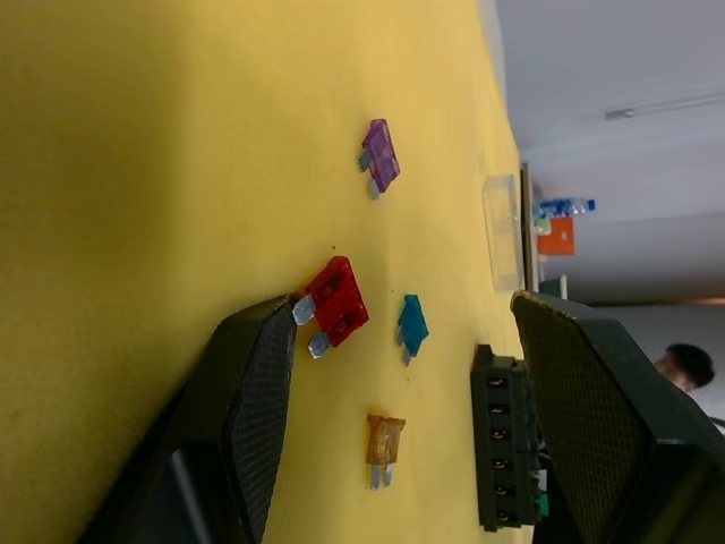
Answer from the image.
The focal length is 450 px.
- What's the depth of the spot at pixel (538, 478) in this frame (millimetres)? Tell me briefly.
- 260 millimeters.
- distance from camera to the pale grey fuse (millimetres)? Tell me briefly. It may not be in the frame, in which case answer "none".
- none
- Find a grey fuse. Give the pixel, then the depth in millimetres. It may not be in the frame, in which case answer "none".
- none
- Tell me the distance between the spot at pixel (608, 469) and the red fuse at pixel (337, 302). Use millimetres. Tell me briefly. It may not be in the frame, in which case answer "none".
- About 62 millimeters.
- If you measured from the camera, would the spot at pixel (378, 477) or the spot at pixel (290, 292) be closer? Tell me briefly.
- the spot at pixel (290, 292)
